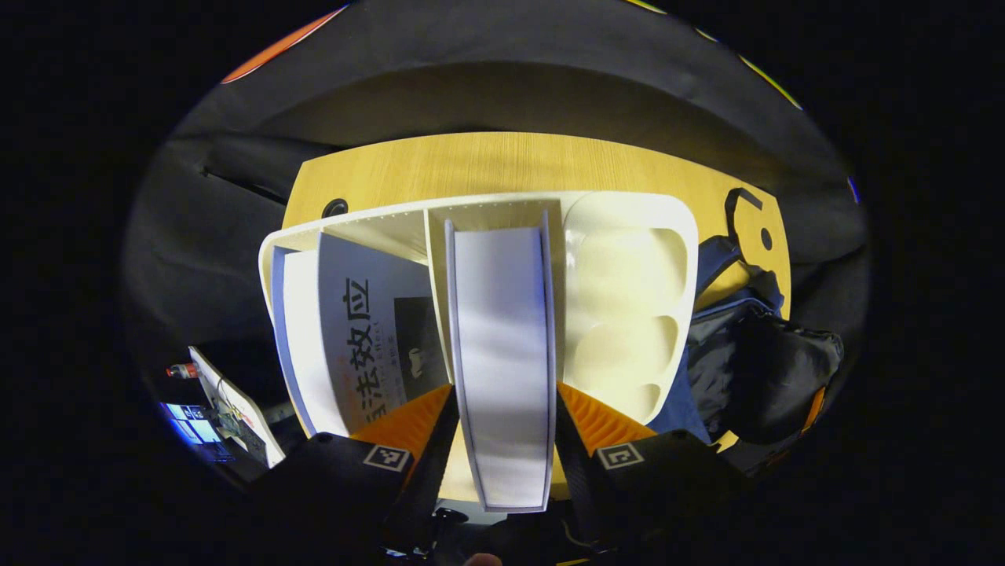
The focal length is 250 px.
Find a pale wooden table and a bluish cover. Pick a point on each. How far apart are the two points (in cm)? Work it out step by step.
Pale wooden table: at (502, 161), depth: about 30.8 cm
Bluish cover: at (502, 354), depth: about 9.5 cm
Difference across the image: about 22.7 cm
Depth difference = 30.8 - 9.5 = 21.3 cm
Total distance = sqrt(difference across the image^2 + depth difference^2) = sqrt(22.7^2 + 21.3^2) = 31.1 cm
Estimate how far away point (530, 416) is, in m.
0.093
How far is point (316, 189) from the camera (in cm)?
30.4
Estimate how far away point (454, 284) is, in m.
0.095
